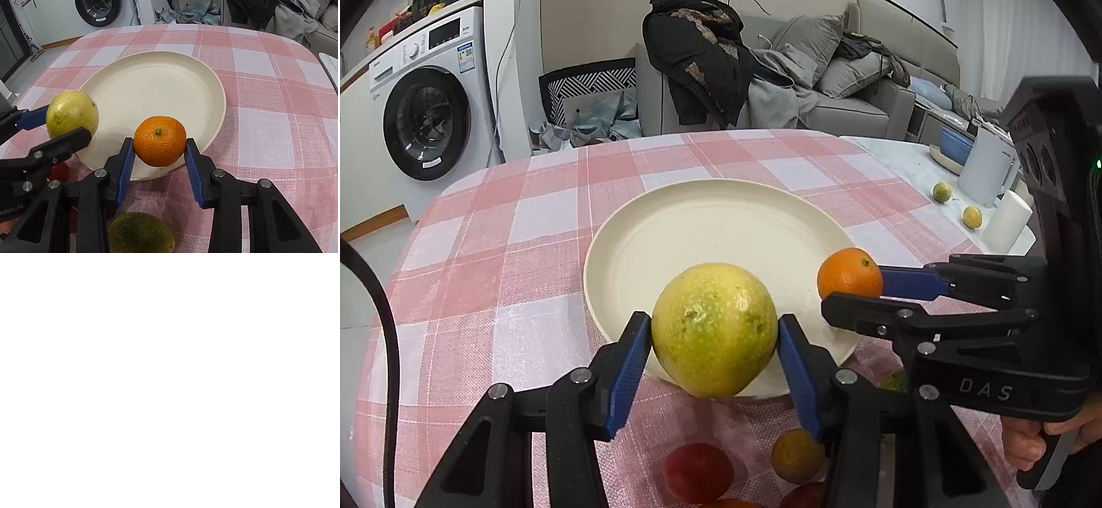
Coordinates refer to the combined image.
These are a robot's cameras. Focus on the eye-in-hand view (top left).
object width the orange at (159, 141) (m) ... 0.037
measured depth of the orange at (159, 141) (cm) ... 10.4
